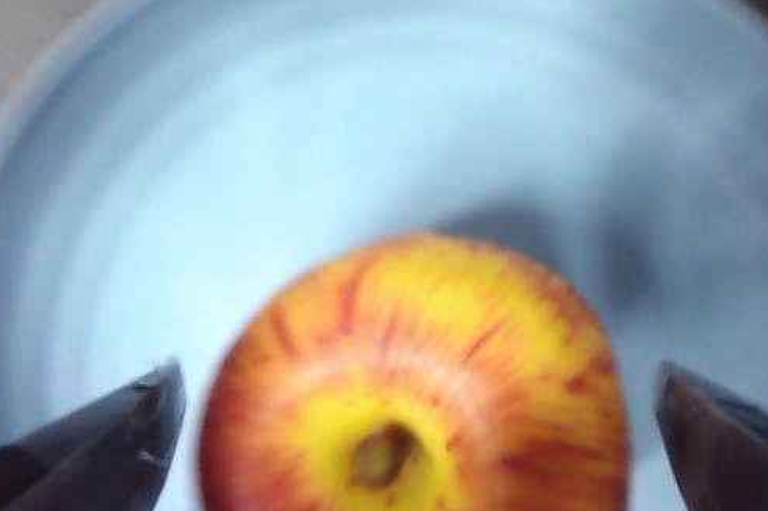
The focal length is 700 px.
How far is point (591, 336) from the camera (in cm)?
9.3
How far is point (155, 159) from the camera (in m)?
0.151
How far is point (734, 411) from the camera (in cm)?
11.3
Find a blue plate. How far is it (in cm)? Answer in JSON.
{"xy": [342, 74], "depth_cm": 15.3}
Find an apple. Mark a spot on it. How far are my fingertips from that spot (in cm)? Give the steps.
Where the fingertips would meet: at (422, 381), depth ≈ 13.4 cm
Apple: at (416, 408), depth ≈ 9.0 cm
Forward = object depth - fingertip depth = 9.0 - 13.4 = -4.4 cm
Right of the fingertips ≈ -0.1 cm
Down from the fingertips ≈ -0.5 cm
Total distance = √(forward² + right² + down²) = √((-4.4)² + (-0.1)² + (-0.5)²) = 4.4 cm
